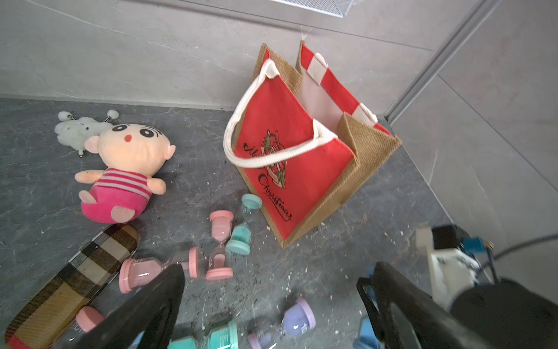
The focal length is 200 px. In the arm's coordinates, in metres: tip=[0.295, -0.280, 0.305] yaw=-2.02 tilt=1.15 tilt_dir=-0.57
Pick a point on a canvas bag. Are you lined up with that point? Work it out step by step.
Canvas bag: at (302, 181)
Going straight down, the gripper lands at: (232, 315)
Offset right in the image: about 0.074 m
Offset up in the image: about 0.155 m
Image right, in the arm's axes = (cos(yaw), sin(yaw)) = (cos(-2.02), sin(-2.02)) = (-0.434, -0.901)
Image up, in the arm's axes = (-sin(yaw), cos(yaw)) = (0.901, -0.434)
Move = offset right * image right + offset up * image up = 0.074 * (-0.434, -0.901) + 0.155 * (0.901, -0.434) = (0.108, -0.134) m
Target = tip + move = (0.295, -0.280) + (0.108, -0.134) = (0.403, -0.414) m
Distance to move = sqrt(0.108^2 + (-0.134)^2) = 0.172 m
Lined up (within 0.02 m)? 0.172 >= 0.02, so no
